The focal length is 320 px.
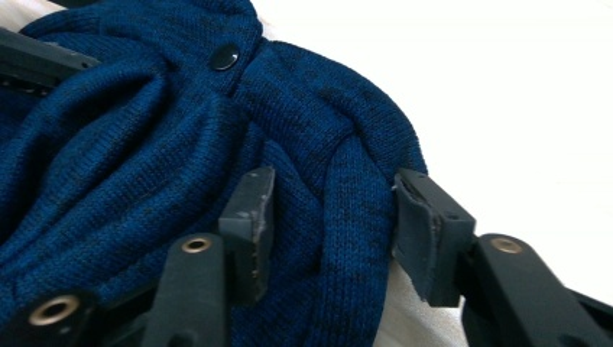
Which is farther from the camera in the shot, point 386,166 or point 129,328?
point 386,166

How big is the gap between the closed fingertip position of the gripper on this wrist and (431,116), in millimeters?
61

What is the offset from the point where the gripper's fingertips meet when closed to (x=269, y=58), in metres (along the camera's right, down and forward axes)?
(-0.023, -0.051, 0.009)

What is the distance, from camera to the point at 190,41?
14.3cm

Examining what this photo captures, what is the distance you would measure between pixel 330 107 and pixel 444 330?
0.091m

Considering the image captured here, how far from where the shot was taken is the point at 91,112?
0.105 m

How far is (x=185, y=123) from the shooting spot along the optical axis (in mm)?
97

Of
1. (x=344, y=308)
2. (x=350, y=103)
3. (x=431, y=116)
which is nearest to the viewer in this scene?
(x=344, y=308)

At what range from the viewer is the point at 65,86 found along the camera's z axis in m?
0.098

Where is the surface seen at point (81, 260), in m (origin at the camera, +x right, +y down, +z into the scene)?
(-0.061, 0.024, 0.085)

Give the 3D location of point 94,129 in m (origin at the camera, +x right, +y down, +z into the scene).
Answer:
(-0.067, -0.014, 0.100)

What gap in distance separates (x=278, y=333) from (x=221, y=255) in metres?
0.036

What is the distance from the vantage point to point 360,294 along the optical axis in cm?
8.2

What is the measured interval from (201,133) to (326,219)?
0.046 m

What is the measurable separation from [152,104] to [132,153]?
0.058 feet

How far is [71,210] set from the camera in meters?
0.094

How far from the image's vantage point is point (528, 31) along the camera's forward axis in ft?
0.474

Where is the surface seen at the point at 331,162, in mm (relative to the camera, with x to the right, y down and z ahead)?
(8, -3, 98)

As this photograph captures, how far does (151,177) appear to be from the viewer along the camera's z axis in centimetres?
9.6

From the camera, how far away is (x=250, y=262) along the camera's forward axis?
72 millimetres

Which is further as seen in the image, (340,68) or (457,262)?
(340,68)

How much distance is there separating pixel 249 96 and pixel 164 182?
47mm

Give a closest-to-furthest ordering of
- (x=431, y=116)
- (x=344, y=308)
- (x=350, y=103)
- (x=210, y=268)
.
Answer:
1. (x=210, y=268)
2. (x=344, y=308)
3. (x=350, y=103)
4. (x=431, y=116)

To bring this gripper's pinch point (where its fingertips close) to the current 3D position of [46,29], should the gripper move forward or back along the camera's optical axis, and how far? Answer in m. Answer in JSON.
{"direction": "forward", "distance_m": 0.048}

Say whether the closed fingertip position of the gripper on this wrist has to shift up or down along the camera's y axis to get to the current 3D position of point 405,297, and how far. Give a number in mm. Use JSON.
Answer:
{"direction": "down", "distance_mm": 39}

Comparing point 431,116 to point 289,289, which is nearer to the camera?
point 289,289

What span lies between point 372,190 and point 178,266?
0.056 meters
